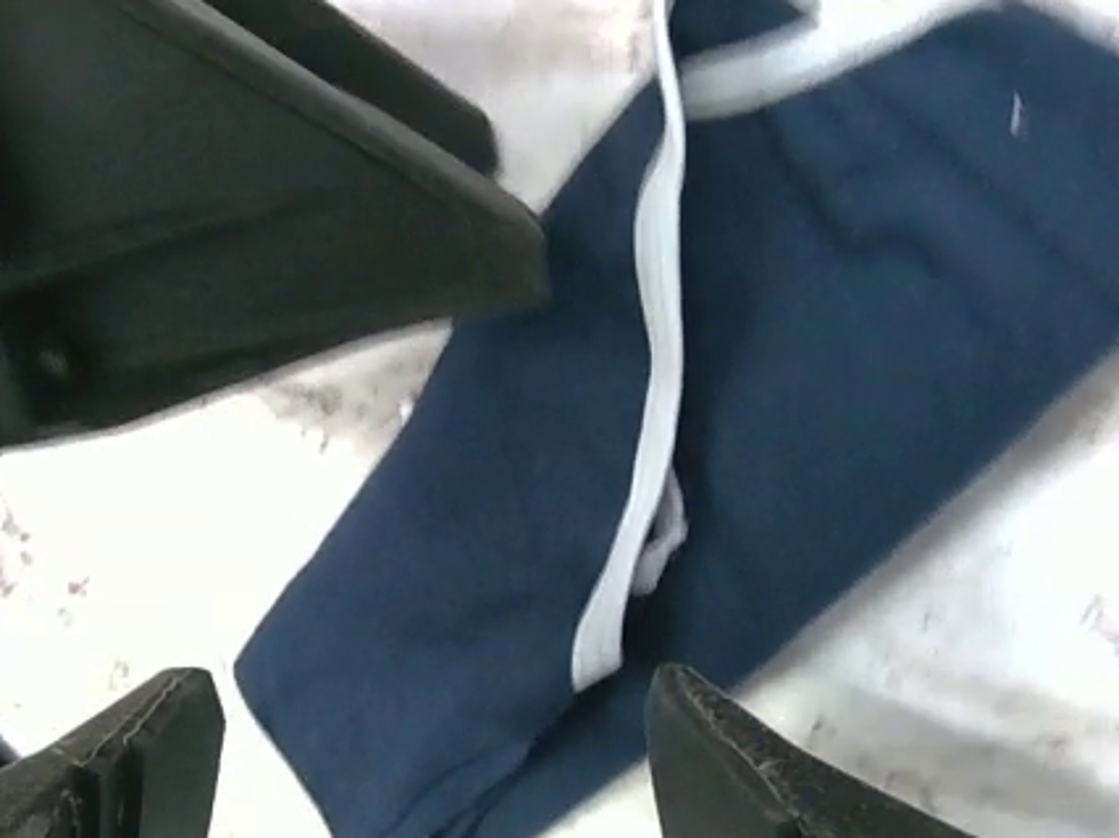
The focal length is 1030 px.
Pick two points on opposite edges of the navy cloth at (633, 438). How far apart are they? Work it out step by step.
Actual size ≈ 19.7 cm
Edge pixels: (281, 750), (1087, 39)
Size in pixels = √((1087 - 281)² + (750 - 39)²) = 1075 px
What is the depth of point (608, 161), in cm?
18.6
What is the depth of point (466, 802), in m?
0.211
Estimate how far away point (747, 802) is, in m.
0.094
